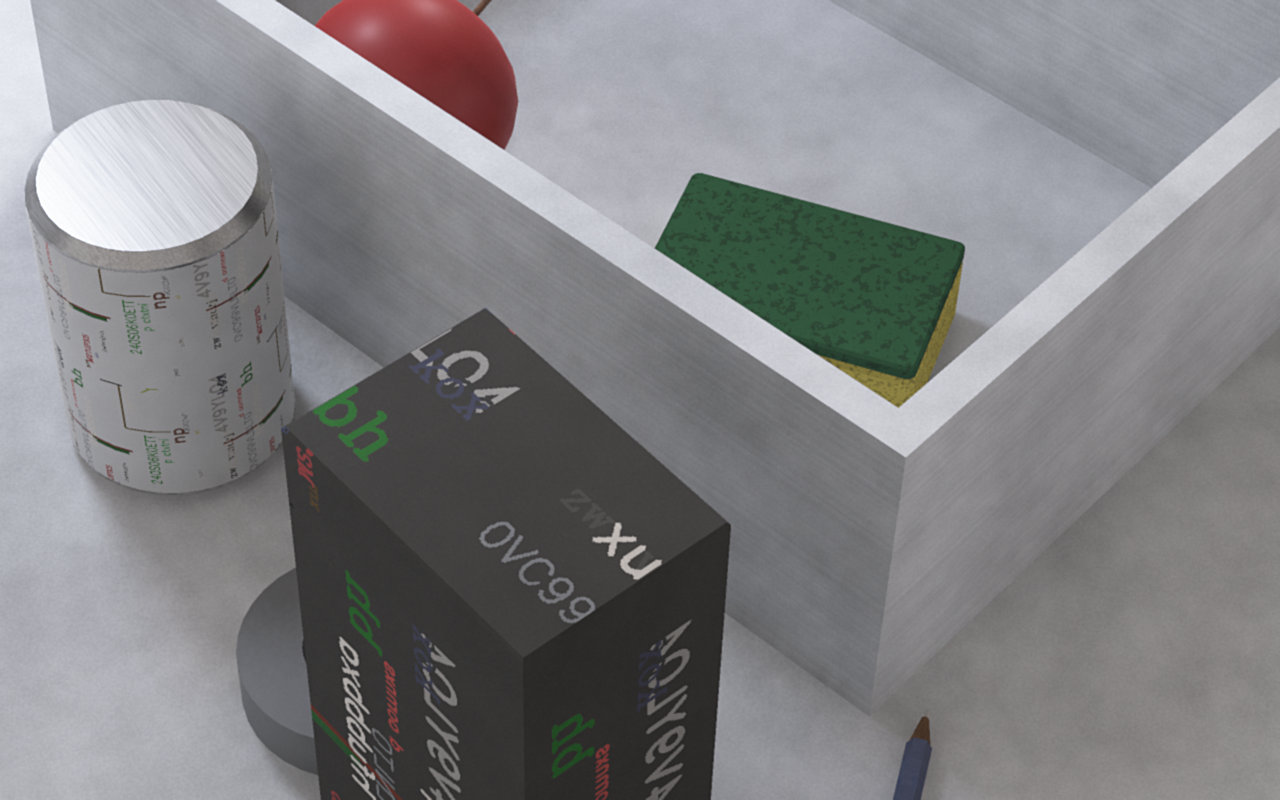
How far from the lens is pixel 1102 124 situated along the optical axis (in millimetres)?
1013

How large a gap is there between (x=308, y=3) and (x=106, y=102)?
116mm

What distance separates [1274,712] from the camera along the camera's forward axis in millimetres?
864

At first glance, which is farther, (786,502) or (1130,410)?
(1130,410)

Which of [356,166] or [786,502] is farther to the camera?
[356,166]

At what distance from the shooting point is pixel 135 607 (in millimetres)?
880

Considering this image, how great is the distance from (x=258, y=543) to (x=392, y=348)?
8.4 cm

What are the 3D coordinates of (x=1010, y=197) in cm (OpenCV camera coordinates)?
(13.2, -7.2, 100.8)

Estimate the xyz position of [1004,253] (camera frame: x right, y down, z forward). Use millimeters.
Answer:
(127, -51, 989)

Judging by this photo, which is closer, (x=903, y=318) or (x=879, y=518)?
(x=879, y=518)

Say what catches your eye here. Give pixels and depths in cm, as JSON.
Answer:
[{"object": "can", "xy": [163, 294], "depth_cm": 83.9}]

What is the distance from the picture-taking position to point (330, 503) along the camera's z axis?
2.267 ft

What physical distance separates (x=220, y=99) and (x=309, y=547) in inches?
9.98

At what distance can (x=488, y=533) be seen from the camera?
671 mm

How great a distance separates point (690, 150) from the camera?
3.350 feet

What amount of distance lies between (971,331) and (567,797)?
31.7 centimetres

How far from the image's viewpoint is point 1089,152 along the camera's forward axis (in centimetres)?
102.5

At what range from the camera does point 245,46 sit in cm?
89.4
